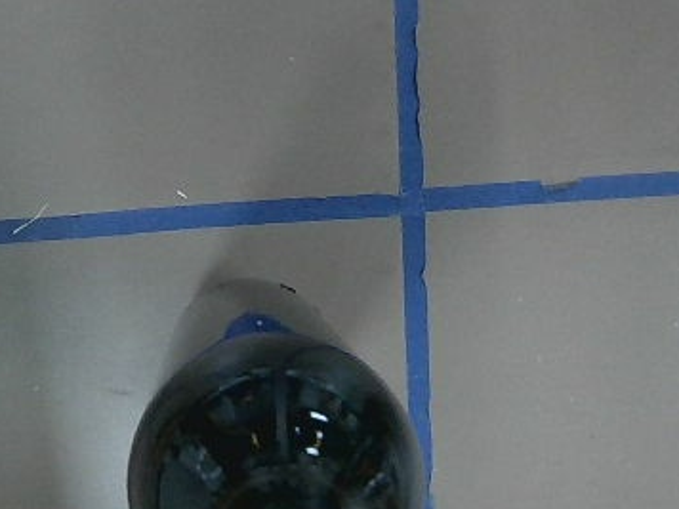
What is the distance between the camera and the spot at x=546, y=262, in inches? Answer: 15.2 inches
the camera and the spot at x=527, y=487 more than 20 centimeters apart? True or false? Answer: true
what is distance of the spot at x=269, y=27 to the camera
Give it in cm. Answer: 36.6 centimeters
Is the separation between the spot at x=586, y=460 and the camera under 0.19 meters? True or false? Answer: false
